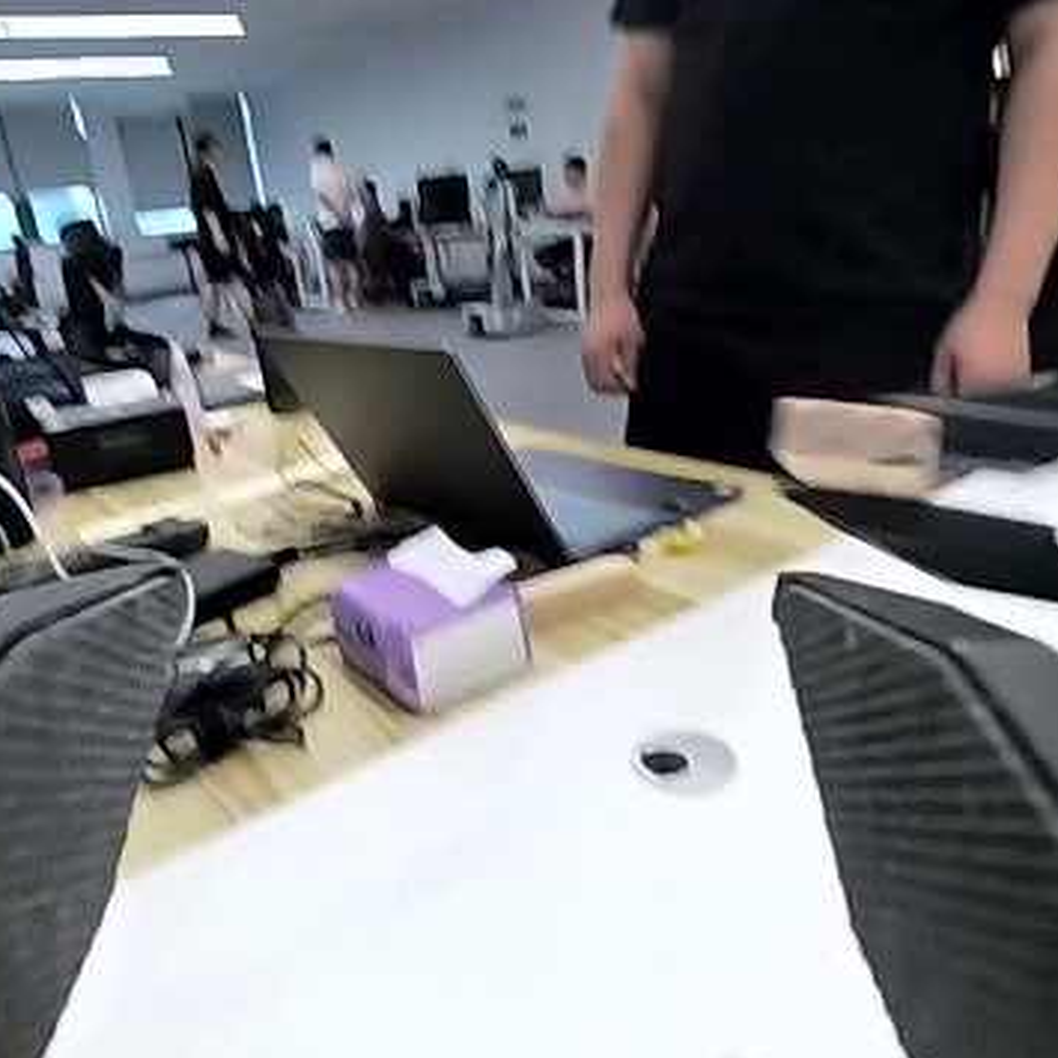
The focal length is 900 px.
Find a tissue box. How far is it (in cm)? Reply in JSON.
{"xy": [436, 651], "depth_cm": 59.5}
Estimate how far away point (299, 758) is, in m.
0.580
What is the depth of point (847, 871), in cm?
8.5
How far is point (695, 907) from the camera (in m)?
0.411
